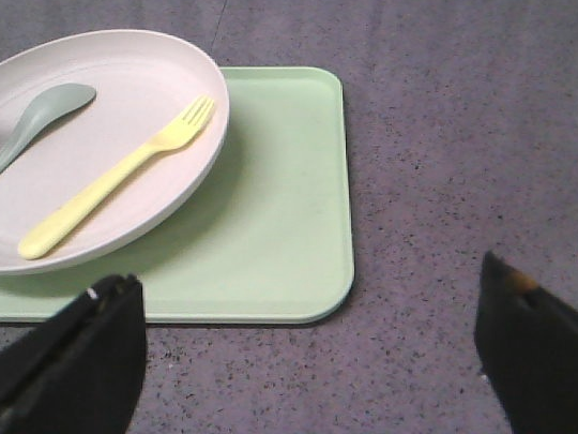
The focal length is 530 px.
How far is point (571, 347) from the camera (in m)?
0.080
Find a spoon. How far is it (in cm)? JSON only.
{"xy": [62, 99], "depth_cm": 44.8}
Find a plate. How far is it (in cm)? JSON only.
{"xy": [146, 74], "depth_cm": 45.8}
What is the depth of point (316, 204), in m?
0.371
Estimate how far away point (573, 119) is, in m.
0.441
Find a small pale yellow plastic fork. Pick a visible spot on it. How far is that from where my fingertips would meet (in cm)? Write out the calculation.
Where the fingertips would meet: pixel (309, 309), depth ≈ 11.7 cm
Small pale yellow plastic fork: pixel (184, 128), depth ≈ 42.7 cm
Forward = object depth − fingertip depth = 42.7 − 11.7 = 31.0 cm
Right of the fingertips ≈ -9.3 cm
Down from the fingertips ≈ -6.1 cm
Distance = √(forward² + right² + down²) = √(31.0² + (-9.3)² + (-6.1)²) = 32.9 cm
